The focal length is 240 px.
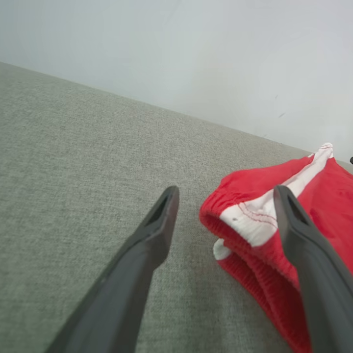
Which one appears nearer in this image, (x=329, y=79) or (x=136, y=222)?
(x=136, y=222)

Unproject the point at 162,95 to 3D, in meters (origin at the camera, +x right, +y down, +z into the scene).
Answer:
(-0.025, -0.150, 0.459)

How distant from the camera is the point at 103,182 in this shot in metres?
0.163

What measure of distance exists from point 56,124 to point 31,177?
0.066 m

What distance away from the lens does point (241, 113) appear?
482 millimetres

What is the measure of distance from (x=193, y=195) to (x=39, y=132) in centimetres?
11.9

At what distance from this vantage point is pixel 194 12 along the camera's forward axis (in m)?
0.385

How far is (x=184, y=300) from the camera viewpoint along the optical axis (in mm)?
115

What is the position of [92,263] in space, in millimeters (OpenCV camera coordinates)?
(-40, 42, 119)

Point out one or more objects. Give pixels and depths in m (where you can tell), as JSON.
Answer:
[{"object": "waistband", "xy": [247, 216]}, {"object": "pale wall", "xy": [253, 59], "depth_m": 0.424}]

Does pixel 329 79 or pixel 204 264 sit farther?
pixel 329 79

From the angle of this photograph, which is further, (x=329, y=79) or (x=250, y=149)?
(x=329, y=79)

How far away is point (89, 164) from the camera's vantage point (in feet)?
0.569

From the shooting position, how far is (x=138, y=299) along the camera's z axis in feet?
0.225

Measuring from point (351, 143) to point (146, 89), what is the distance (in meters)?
0.497

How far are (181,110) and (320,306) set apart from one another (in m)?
0.453

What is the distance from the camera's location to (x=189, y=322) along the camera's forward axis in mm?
108

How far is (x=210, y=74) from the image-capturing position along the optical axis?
0.438 meters
